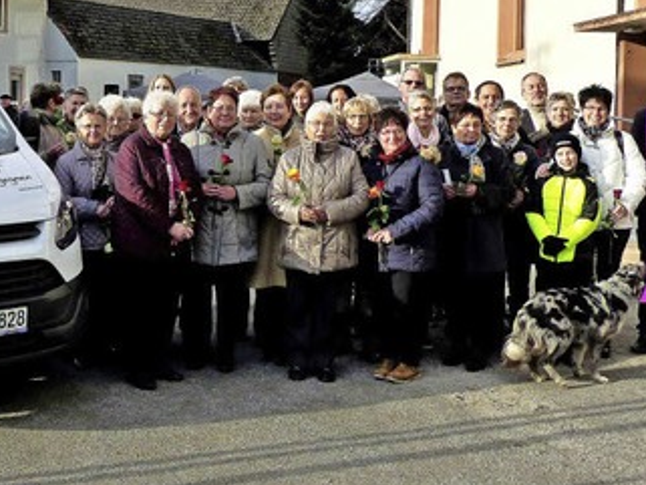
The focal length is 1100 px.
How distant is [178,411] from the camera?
20.4 feet

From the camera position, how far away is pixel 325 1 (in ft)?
174

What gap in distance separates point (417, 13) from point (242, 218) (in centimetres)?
2435

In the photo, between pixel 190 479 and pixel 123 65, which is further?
pixel 123 65

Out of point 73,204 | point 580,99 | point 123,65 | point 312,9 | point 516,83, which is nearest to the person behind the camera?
point 73,204

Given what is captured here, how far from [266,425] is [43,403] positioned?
1.32 metres

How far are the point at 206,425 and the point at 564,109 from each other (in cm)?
365

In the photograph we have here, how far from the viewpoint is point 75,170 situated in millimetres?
6691

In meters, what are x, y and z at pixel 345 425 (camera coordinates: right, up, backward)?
(0.12, -1.00, -6.08)

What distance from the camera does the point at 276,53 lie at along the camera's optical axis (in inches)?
2068

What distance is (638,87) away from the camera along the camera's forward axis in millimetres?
19574

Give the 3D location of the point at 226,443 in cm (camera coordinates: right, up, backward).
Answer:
(-49, -103, -563)

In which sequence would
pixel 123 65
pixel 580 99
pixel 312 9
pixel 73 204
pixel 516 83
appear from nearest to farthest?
pixel 73 204
pixel 580 99
pixel 516 83
pixel 123 65
pixel 312 9

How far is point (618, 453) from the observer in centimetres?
578

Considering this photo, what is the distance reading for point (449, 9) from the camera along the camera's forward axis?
28.3 m

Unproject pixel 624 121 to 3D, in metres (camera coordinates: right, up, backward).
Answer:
(4.50, 1.81, -17.14)

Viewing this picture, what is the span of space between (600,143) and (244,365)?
2.88 m

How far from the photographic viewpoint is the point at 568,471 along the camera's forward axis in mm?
5443

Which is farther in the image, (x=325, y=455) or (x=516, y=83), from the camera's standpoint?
(x=516, y=83)

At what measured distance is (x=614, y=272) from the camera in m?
8.05

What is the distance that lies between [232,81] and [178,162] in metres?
2.35

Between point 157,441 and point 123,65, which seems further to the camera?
point 123,65

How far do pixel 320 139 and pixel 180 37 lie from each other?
1542 inches
